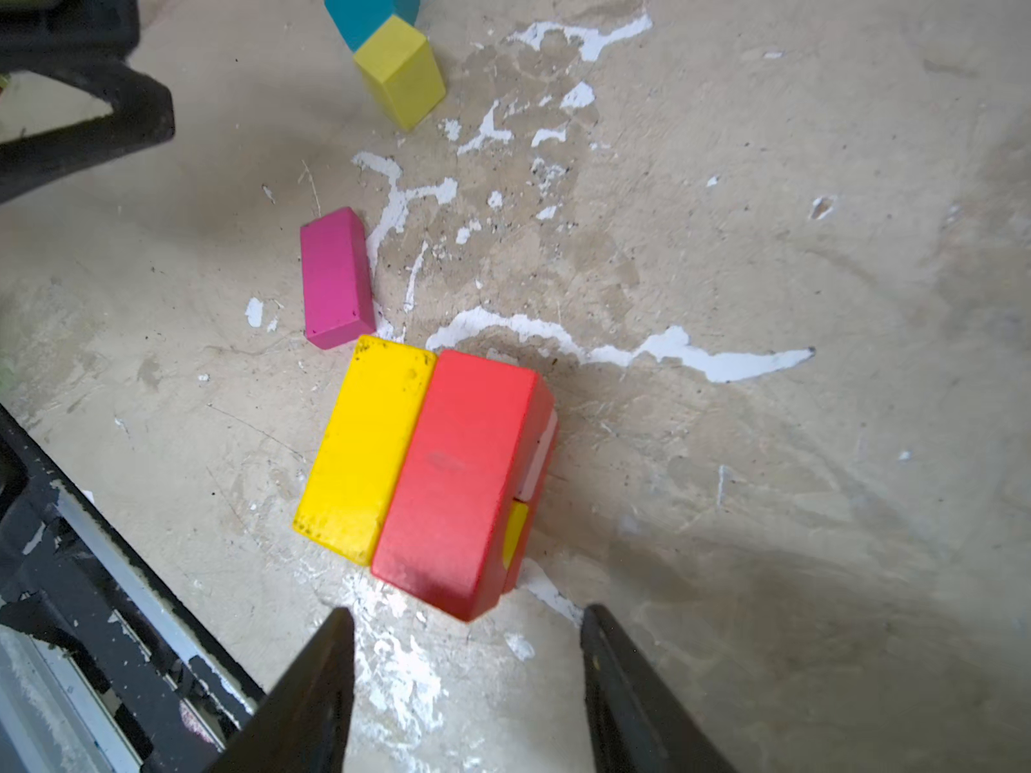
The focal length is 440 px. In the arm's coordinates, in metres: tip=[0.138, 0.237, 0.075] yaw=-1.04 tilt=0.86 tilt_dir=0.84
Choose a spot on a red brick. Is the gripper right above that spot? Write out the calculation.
Red brick: at (462, 469)
Going straight down, the gripper lands at: (471, 627)
Offset right in the image ~ 0.000 m
Offset up in the image ~ 0.034 m
Image right, in the arm's axes = (cos(yaw), sin(yaw)) = (cos(-1.04), sin(-1.04)) = (0.506, -0.862)
Image up, in the arm's axes = (-sin(yaw), cos(yaw)) = (0.862, 0.506)
Move = offset right * image right + offset up * image up = 0.000 * (0.506, -0.862) + 0.034 * (0.862, 0.506) = (0.029, 0.017) m
Target = tip + move = (0.138, 0.237) + (0.029, 0.017) = (0.167, 0.254) m
Length of the move = sqrt(0.029**2 + 0.017**2) = 0.034 m
Lined up (within 0.02 m)? 0.034 >= 0.02, so no
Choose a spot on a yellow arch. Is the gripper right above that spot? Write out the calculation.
Yellow arch: at (369, 442)
Going straight down, the gripper lands at: (471, 627)
Offset right in the image ~ -0.027 m
Offset up in the image ~ 0.043 m
Image right, in the arm's axes = (cos(yaw), sin(yaw)) = (cos(-1.04), sin(-1.04)) = (0.506, -0.862)
Image up, in the arm's axes = (-sin(yaw), cos(yaw)) = (0.862, 0.506)
Move = offset right * image right + offset up * image up = -0.027 * (0.506, -0.862) + 0.043 * (0.862, 0.506) = (0.023, 0.045) m
Target = tip + move = (0.138, 0.237) + (0.023, 0.045) = (0.161, 0.282) m
Length of the move = sqrt(0.023**2 + 0.045**2) = 0.051 m
Lined up (within 0.02 m)? 0.051 >= 0.02, so no
